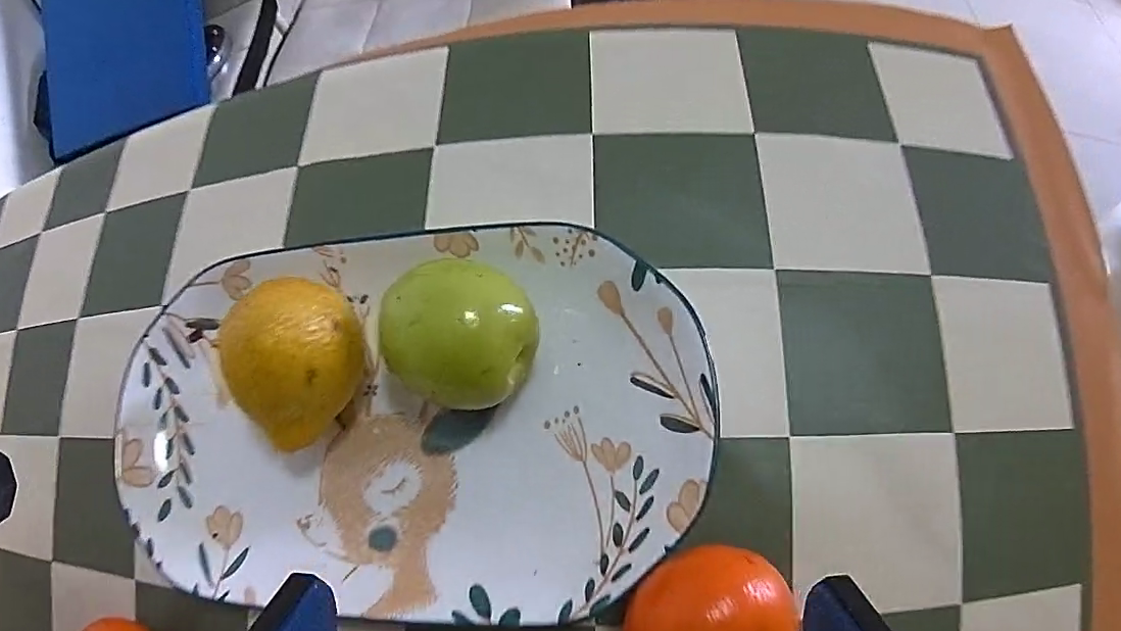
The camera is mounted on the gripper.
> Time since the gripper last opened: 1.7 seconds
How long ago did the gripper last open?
The gripper last opened 1.7 seconds ago.
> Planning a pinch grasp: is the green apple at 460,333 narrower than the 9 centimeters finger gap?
yes
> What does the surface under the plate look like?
It is covered in a green and cream checkered pattern with a brown border along the edge.
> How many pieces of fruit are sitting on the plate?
Two pieces
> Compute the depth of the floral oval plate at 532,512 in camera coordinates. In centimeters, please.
24.3
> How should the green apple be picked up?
Grip it gently around its sides so it doesn't get bruised or slip away.
